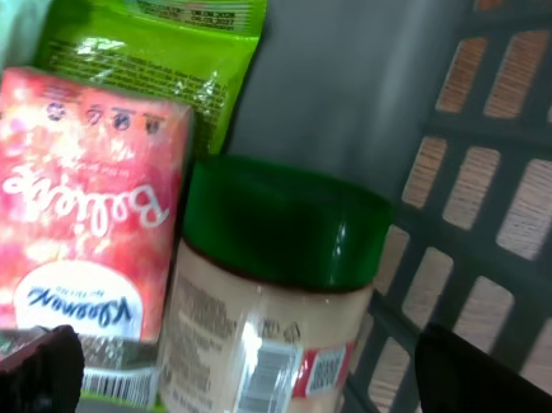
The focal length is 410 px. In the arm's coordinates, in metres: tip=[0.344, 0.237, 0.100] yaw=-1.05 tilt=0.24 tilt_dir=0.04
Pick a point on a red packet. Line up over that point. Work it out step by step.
Red packet: at (88, 142)
Going straight down, the gripper lands at: (242, 309)
Gap right in the picture ≈ -0.042 m
Gap up in the picture ≈ 0.043 m
Picture right, in the arm's axes = (cos(yaw), sin(yaw)) = (cos(-1.05), sin(-1.05)) = (0.498, -0.867)
Picture up, in the arm's axes = (-sin(yaw), cos(yaw)) = (0.867, 0.498)
Move = gap right × picture right + gap up × picture up = -0.042 × (0.498, -0.867) + 0.043 × (0.867, 0.498) = (0.016, 0.058) m
New position = tip + move = (0.344, 0.237) + (0.016, 0.058) = (0.360, 0.295) m
Length of the move = √(0.016² + 0.058²) = 0.060 m
Lined up before the move (within 0.02 m)? 0.060 ≥ 0.02, so no
